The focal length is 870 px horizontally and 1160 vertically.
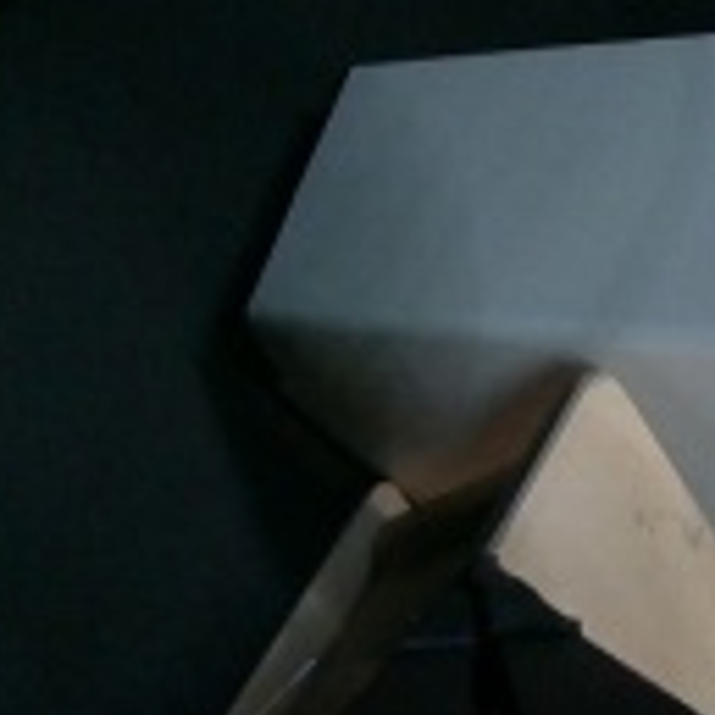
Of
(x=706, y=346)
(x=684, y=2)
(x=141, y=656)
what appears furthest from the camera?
(x=684, y=2)

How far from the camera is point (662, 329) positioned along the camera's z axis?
0.549 feet

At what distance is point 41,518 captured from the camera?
0.738ft

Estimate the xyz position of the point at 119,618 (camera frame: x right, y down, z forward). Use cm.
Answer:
(-6.1, 5.1, 22.8)

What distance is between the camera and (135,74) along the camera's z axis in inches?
10.05

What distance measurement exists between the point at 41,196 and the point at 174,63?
0.049m

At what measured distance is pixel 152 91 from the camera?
257 mm

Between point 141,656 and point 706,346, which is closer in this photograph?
point 706,346

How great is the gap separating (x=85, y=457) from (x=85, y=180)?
2.20 inches

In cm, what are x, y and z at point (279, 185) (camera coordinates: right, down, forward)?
(-2.2, -3.8, 26.9)

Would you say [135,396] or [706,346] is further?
[135,396]

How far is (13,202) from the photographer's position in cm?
23.5

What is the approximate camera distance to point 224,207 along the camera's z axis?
261 mm

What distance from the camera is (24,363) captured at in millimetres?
230

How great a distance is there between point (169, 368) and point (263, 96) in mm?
70

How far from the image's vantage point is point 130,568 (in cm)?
23.2
